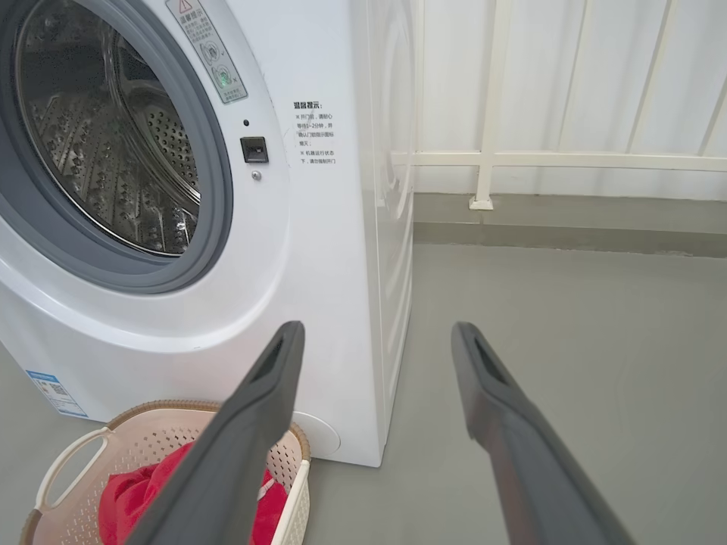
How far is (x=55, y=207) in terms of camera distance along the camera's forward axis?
50.0 centimetres

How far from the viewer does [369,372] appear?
0.427 metres

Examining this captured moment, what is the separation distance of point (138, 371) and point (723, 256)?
144.2cm

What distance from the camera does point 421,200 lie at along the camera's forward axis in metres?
1.344

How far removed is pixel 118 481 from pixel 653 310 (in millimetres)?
1071

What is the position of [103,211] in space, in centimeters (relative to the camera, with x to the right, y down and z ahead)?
(-46.8, -10.9, 66.9)

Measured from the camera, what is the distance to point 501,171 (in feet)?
4.295

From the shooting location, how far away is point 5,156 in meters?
0.442

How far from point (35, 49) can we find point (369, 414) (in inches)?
24.68

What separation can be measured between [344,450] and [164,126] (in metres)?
0.702

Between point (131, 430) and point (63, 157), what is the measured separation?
17.69 inches

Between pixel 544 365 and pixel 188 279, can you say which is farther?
pixel 544 365

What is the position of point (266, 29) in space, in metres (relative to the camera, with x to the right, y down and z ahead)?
(-0.069, -0.171, 0.273)

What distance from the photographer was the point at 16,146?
0.456 metres

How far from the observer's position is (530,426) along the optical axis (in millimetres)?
72

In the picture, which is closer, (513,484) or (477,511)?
(513,484)

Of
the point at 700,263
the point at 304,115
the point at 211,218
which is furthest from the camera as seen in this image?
the point at 700,263

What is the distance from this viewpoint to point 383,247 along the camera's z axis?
1.413 feet

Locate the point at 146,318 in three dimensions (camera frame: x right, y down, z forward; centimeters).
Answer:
(-28.7, 6.1, 48.4)

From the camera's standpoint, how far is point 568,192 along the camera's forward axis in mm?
1296

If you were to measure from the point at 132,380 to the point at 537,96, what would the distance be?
4.065 feet

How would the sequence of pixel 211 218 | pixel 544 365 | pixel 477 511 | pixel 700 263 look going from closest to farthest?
pixel 211 218 → pixel 477 511 → pixel 544 365 → pixel 700 263

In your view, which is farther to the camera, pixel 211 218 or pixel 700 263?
pixel 700 263
